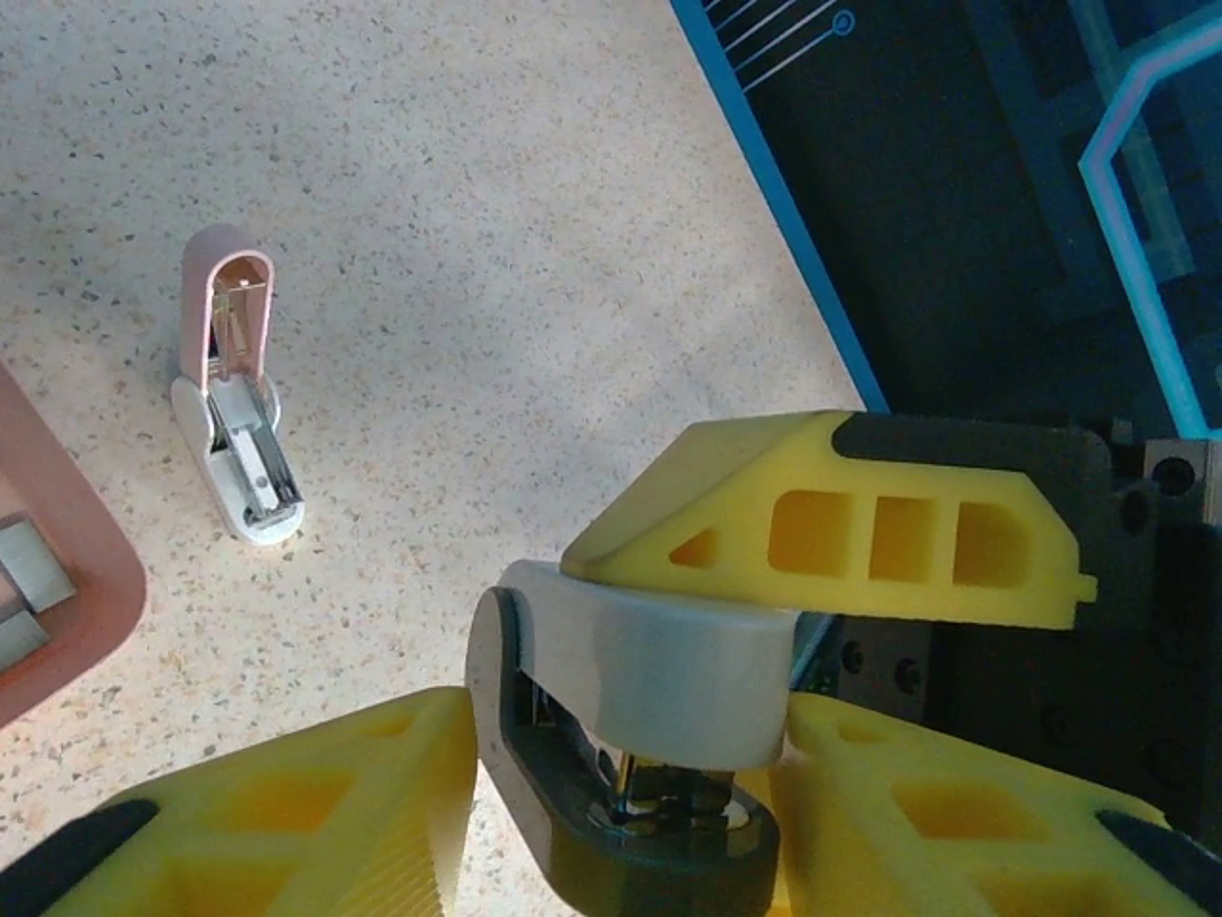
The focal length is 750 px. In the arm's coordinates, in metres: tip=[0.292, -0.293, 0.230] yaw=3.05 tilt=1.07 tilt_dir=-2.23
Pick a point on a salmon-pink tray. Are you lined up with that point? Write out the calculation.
Salmon-pink tray: pixel (75, 570)
Where the gripper would land if lowered straight down: (550, 730)
Error right in the picture ≈ -0.033 m
Error up in the picture ≈ 0.047 m
Picture right, in the arm's axes = (cos(yaw), sin(yaw)) = (cos(3.05), sin(3.05)) = (-0.996, 0.091)
Picture up, in the arm's axes = (-sin(yaw), cos(yaw)) = (-0.091, -0.996)
Move = error right × picture right + error up × picture up = -0.033 × (-0.996, 0.091) + 0.047 × (-0.091, -0.996) = (0.029, -0.050) m
Goal = tip + move = (0.292, -0.293) + (0.029, -0.050) = (0.321, -0.343) m
Distance to move = √(0.029² + (-0.050)²) = 0.058 m
Lined up (within 0.02 m)? 0.058 ≥ 0.02, so no
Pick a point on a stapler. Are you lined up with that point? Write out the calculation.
Stapler: pixel (231, 402)
Where the gripper would land if lowered straight down: (550, 730)
Error right in the picture ≈ -0.004 m
Error up in the picture ≈ 0.107 m
Picture right, in the arm's axes = (cos(yaw), sin(yaw)) = (cos(3.05), sin(3.05)) = (-0.996, 0.091)
Picture up, in the arm's axes = (-sin(yaw), cos(yaw)) = (-0.091, -0.996)
Move = error right × picture right + error up × picture up = -0.004 × (-0.996, 0.091) + 0.107 × (-0.091, -0.996) = (-0.006, -0.107) m
Goal = tip + move = (0.292, -0.293) + (-0.006, -0.107) = (0.286, -0.400) m
Distance to move = √((-0.006)² + (-0.107)²) = 0.107 m
Lined up (within 0.02 m)? 0.107 ≥ 0.02, so no
